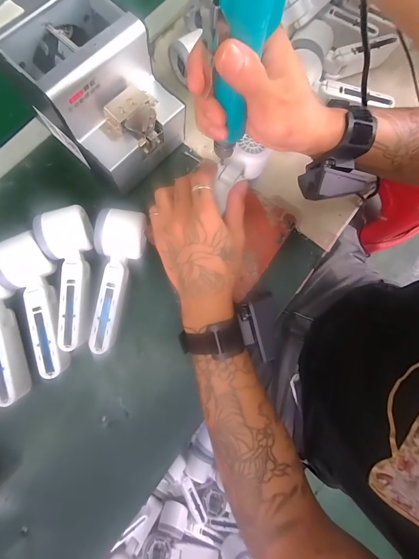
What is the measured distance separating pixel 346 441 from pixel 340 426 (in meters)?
0.017

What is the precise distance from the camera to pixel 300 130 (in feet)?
0.761

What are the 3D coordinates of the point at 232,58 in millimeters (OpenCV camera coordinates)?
(14, -139, 162)

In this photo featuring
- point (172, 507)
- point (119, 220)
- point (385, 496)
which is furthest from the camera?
point (172, 507)

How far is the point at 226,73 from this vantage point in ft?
0.553

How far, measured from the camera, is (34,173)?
14.03 inches

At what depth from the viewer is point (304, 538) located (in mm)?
269

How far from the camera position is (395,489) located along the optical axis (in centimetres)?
24.8

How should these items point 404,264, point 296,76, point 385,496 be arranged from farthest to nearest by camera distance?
1. point 404,264
2. point 385,496
3. point 296,76

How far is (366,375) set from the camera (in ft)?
1.389

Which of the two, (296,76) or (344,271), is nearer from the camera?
(296,76)

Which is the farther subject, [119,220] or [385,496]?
[119,220]

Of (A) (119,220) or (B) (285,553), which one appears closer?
(B) (285,553)

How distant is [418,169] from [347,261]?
0.253m

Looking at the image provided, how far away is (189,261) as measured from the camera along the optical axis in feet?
0.949

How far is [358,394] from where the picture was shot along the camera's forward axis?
1.348 feet

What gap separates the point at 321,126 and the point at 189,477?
760 mm

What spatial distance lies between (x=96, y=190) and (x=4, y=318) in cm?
19.2

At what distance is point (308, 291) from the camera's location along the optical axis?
0.533 m

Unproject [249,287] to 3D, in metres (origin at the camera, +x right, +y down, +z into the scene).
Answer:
(0.045, 0.005, 0.336)

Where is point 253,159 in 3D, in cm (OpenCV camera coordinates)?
(5.0, -14.4, 32.0)

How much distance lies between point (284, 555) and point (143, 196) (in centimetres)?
39.1

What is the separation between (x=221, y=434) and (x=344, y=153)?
11.81 inches
